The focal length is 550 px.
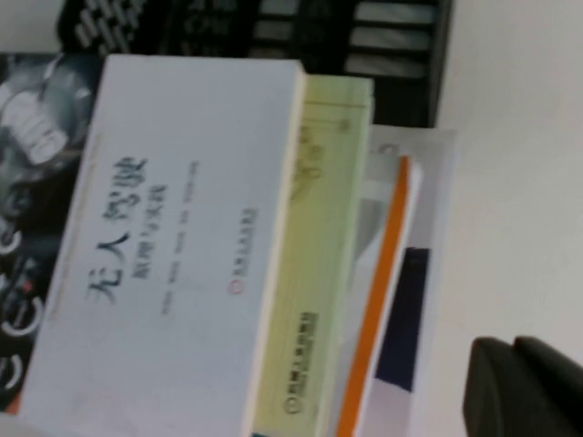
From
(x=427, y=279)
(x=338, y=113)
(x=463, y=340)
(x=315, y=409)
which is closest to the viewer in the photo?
(x=315, y=409)

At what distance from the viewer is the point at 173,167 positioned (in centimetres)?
25.8

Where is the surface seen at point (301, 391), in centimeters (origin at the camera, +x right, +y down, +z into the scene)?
(0.5, 6.7, 23.2)

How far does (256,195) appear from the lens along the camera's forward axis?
9.71 inches

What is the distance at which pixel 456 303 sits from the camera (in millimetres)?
355

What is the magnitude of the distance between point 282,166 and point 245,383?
9.6 cm

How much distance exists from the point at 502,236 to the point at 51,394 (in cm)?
27.8

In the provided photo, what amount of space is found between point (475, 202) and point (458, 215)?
0.014 meters

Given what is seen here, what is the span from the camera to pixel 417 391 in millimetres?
300

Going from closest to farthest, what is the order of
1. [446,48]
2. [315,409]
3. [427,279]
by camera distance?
[315,409] → [427,279] → [446,48]

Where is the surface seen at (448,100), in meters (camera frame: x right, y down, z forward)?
(0.114, -0.094, 0.399)

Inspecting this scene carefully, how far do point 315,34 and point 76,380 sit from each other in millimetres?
255

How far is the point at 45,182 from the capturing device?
274 mm

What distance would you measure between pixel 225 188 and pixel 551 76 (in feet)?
0.872

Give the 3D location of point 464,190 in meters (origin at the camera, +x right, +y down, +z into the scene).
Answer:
(0.118, -0.027, 0.376)

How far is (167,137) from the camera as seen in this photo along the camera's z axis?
0.263 metres

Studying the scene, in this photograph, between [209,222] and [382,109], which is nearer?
[209,222]

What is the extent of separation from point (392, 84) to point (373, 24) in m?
0.137

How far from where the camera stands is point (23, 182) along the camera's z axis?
277 mm

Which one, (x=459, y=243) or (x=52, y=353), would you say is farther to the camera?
(x=459, y=243)

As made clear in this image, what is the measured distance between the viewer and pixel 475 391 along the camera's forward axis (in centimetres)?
11.3

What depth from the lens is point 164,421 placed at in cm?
23.0
